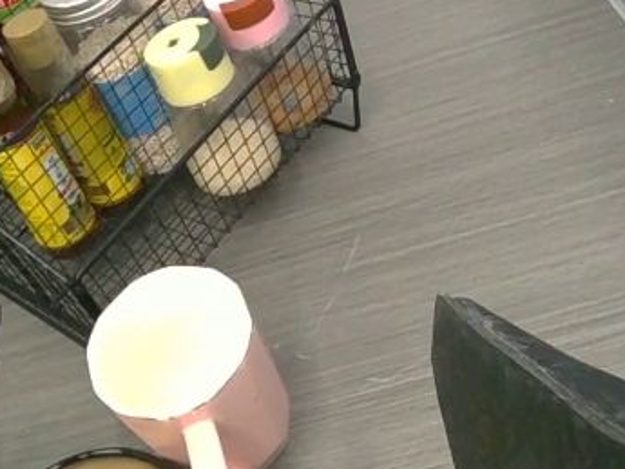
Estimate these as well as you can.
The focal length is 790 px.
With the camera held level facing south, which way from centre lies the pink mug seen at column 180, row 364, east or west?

east

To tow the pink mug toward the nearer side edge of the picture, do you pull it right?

no

